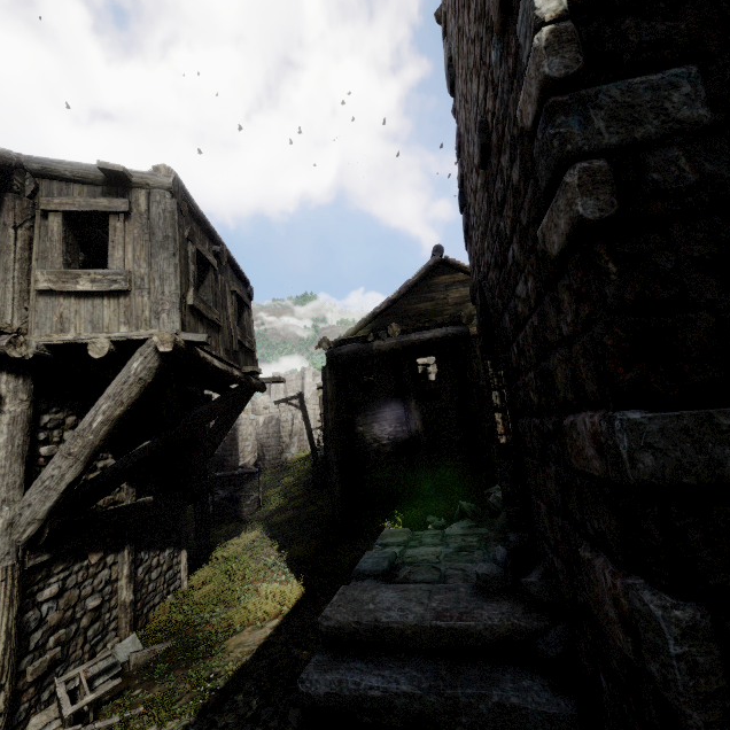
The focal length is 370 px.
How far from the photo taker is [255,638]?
612 cm

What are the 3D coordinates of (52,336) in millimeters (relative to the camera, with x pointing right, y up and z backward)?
(-4553, 408, -5362)

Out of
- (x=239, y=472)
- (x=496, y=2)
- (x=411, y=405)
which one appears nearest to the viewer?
(x=496, y=2)

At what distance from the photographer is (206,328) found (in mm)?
6836

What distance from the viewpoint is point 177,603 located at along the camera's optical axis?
853 centimetres

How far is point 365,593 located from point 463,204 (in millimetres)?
6771

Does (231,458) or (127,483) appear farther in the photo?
(231,458)

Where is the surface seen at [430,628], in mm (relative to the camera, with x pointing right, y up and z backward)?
(640, -2553, -3564)

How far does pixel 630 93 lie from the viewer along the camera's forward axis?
185cm

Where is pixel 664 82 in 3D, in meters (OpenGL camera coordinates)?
(1.49, 1.41, -1.82)

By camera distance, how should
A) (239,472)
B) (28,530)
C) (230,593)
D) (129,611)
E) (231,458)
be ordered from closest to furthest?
(28,530) < (129,611) < (230,593) < (239,472) < (231,458)

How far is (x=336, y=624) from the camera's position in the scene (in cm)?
377

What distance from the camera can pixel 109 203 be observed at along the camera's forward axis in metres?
5.74

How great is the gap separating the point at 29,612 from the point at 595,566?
272 inches

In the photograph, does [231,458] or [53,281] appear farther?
[231,458]

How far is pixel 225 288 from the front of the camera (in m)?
8.33

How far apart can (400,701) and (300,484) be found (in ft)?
56.3

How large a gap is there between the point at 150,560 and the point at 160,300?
591cm

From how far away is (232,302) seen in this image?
8.73 metres

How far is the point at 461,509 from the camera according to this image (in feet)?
28.7

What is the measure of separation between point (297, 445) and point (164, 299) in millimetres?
27839

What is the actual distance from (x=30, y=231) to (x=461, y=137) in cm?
715

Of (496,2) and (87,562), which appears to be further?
(87,562)
